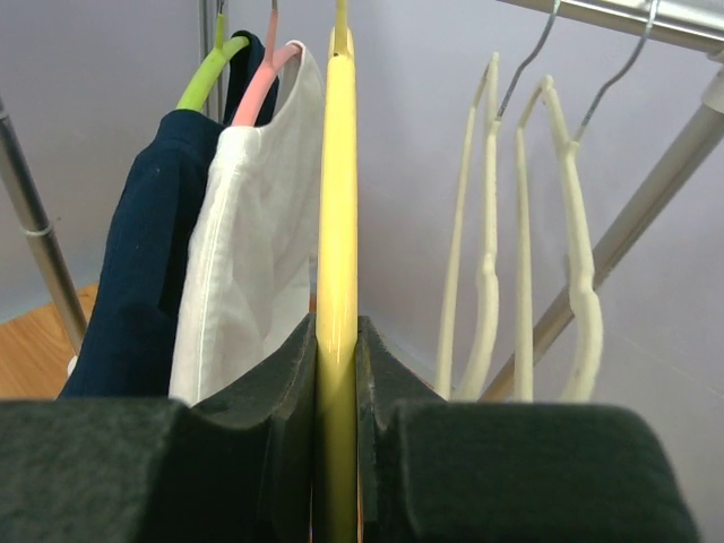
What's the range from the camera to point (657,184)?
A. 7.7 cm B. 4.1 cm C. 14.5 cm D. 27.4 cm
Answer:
D
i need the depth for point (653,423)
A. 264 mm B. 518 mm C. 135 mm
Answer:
B
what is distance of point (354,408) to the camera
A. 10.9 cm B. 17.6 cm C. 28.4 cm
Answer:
A
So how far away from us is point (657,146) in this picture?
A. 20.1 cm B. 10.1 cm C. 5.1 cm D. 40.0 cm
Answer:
D
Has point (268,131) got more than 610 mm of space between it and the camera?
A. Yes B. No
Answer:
B
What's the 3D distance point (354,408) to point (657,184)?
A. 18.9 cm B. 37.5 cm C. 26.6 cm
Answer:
C
